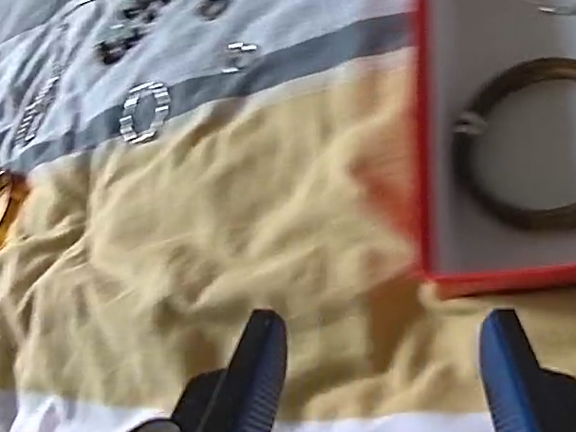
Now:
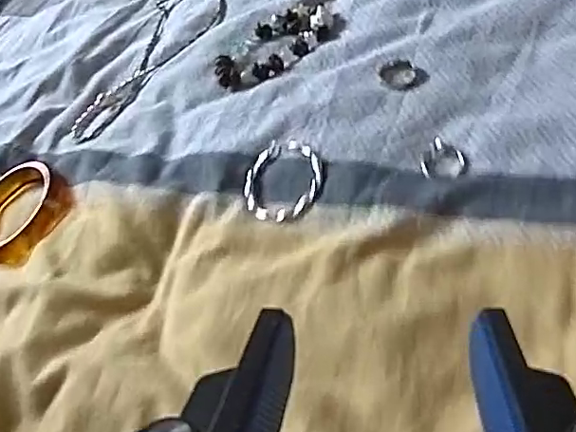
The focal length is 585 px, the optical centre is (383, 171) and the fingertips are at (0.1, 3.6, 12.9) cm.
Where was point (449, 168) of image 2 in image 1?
[245, 60]
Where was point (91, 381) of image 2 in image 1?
[48, 292]
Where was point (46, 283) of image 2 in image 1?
[17, 246]
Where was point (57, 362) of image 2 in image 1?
[29, 291]
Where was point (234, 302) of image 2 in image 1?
[124, 204]
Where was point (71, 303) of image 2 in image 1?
[34, 251]
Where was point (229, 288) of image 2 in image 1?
[121, 196]
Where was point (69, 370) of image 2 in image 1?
[36, 292]
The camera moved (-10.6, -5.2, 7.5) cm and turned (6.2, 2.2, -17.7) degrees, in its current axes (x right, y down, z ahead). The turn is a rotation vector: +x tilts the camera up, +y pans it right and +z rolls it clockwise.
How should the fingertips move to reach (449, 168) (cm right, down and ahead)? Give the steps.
In image 1: (245, 60)
Lens distortion: small
Corrected for the turn = (245, 60) rotated by (-6.2, -2.2, 17.7) degrees = (255, 83)
Shift in x = 255 − 449 = -194 px
Pixels from centre = 255 − 383 = -128 px
Depth = (focal length × move right − pixels from centre × move ahead) / shift = (585 × (-10.6) − (-128) × 7.5) / (-194) = (-6201 − (-960)) / (-194) = -5241 / (-194) = 27.0 cm
Right of the camera = (x − centre x) × depth / focal length = (449 − 383) × 27.0 / 585 = 3.0 cm
Down from the camera = (y − centre y) × depth / focal length = (168 − 171) × 27.0 / 585 = -0.1 cm
Offset = (right, down, depth) − fingertips = (3.0, -0.1, 27.0) − (0.1, 3.6, 12.9) = (2.9, -3.7, 14.1) cm
Is that point where the fingertips would close? no
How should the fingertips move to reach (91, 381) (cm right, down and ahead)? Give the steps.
In image 1: (48, 292)
Lens distortion: too large to triangulate
Depth by eye ≈ 21.5 cm
Right of the camera ≈ -12.4 cm
Down from the camera ≈ 8.9 cm
Offset = (right, down, depth) − fingertips = (-12.4, 8.9, 21.5) − (0.1, 3.6, 12.9) = (-12.5, 5.3, 8.6) cm
Is that point where the fingertips would close? no
